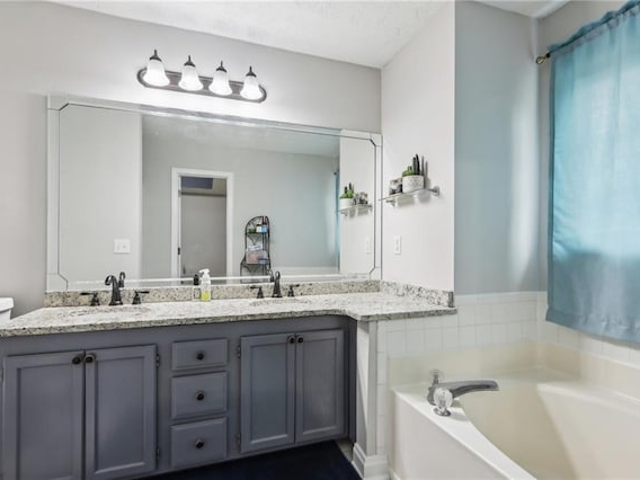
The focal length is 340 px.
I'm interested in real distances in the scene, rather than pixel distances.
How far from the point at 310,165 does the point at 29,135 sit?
165cm

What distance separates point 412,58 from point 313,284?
164cm

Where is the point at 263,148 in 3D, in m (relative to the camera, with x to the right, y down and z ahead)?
(-0.39, -0.63, 2.32)

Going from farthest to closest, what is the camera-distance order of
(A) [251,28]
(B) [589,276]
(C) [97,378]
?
(A) [251,28] > (B) [589,276] > (C) [97,378]

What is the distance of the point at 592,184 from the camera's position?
173 cm

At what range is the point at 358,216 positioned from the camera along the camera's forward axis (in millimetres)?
2574

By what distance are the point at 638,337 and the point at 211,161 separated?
2.41 m

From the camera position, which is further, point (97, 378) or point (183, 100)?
point (183, 100)

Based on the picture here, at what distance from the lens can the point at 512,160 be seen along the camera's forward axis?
2004 millimetres

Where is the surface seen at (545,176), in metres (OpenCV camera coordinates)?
(1.34, -0.38, 2.04)

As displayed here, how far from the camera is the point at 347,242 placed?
2.54 m

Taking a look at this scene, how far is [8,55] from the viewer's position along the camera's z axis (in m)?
1.79

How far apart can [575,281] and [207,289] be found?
2.05m

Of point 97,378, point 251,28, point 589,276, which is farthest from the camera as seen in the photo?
point 251,28

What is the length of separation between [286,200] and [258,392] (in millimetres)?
1259

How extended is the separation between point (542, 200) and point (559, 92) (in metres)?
0.59

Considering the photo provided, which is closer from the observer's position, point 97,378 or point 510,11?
point 97,378

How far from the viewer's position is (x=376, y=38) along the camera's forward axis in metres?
2.24

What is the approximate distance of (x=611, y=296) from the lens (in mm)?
1633

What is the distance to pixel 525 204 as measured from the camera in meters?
2.04

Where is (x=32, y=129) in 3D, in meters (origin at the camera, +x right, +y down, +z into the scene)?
(-1.59, -0.61, 1.83)

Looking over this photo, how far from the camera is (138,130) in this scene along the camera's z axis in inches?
80.1
